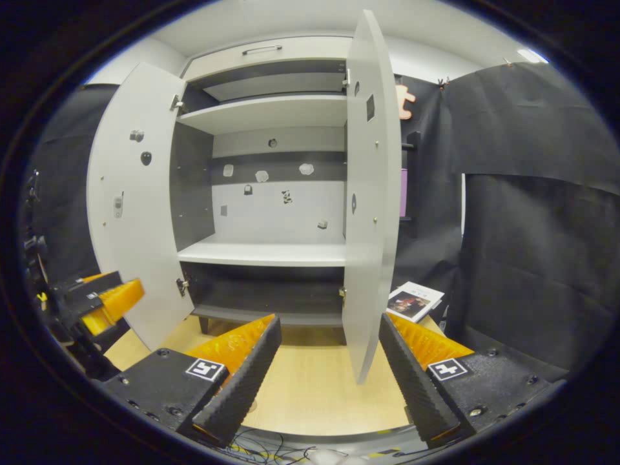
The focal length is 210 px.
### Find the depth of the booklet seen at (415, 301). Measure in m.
Maybe 0.607 metres.

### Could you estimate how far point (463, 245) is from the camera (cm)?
I'd say 83.7 centimetres.

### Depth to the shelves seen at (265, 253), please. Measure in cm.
Somewhere near 50.2 centimetres.

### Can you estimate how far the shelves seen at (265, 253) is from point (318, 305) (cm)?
Estimated: 26.0 centimetres.

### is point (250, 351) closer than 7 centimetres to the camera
no

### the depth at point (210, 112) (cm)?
The depth is 44.0 centimetres.

